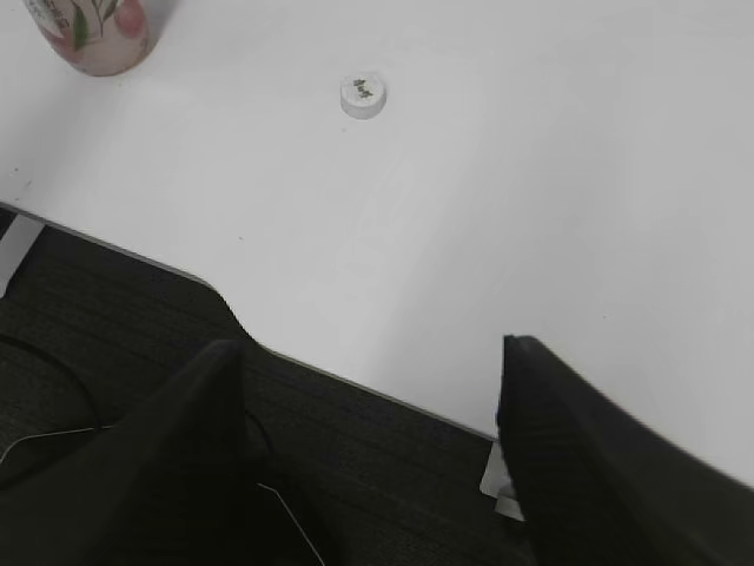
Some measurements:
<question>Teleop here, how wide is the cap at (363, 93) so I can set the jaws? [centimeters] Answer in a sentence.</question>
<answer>The width across the cap at (363, 93) works out to 3.0 centimeters.</answer>
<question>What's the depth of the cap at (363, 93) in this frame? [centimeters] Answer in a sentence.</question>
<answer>Relative to the camera, the cap at (363, 93) sits at a depth of 37.3 centimeters.</answer>
